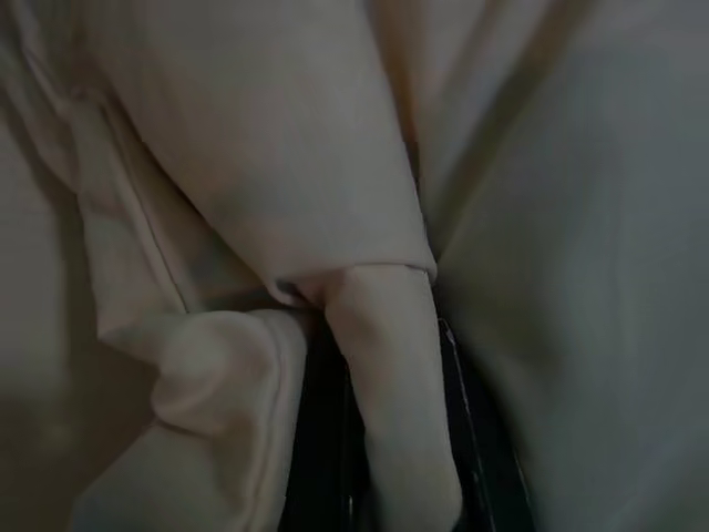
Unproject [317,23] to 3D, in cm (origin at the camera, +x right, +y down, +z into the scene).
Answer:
(-0.7, -3.7, 6.9)

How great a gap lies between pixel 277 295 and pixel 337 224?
0.017 m

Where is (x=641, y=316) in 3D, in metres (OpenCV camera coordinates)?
(0.042, 0.008, 0.068)

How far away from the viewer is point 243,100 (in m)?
0.069

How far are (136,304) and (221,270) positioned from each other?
17 mm

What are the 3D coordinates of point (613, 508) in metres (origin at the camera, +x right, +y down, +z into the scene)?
(0.038, 0.037, 0.067)

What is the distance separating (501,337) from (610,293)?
0.017m

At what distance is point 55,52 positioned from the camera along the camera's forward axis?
0.328ft

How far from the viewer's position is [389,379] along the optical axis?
0.210 feet

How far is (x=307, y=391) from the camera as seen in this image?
7.0cm

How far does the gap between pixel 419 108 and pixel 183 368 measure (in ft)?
0.192

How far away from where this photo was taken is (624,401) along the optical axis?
67 mm

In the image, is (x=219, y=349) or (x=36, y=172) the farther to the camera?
(x=36, y=172)

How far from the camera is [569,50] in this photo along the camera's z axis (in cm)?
7.3

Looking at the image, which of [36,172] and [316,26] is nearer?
[316,26]

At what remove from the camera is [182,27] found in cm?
6.9

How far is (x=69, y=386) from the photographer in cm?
10.4

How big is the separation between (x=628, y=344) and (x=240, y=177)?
0.212ft

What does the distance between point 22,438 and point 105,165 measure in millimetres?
65

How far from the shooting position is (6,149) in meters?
0.106
